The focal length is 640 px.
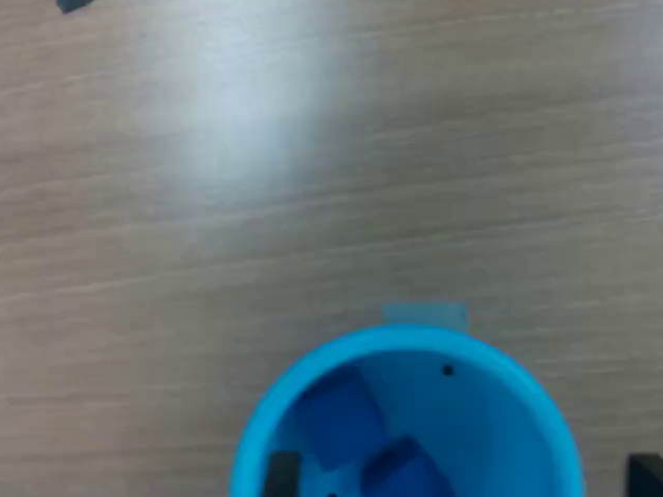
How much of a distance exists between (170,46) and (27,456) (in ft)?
0.57

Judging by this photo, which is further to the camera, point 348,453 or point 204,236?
point 204,236

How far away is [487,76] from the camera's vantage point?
0.842 feet

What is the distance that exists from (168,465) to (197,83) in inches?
6.08

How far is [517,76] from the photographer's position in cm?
25.6

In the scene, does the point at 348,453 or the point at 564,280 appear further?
the point at 564,280

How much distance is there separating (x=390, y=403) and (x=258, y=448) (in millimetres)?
82

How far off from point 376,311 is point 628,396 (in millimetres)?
104

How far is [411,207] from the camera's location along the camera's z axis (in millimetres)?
257

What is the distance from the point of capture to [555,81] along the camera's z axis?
0.26 meters

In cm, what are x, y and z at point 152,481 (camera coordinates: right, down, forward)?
(-7.2, 9.4, 25.9)

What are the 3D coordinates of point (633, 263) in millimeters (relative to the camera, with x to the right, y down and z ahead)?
(119, 6, 255)

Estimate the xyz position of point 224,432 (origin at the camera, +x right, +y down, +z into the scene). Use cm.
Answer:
(-4.3, 7.4, 25.9)

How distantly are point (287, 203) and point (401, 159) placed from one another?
0.162 feet

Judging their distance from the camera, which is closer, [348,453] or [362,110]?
[348,453]

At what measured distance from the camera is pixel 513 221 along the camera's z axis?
0.26 metres

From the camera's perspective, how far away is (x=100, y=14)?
10.23 inches

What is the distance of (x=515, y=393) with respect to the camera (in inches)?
7.16

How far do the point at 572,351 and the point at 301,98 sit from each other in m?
0.15

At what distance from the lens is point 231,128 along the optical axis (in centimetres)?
25.9

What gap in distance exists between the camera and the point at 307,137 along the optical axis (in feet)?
0.85
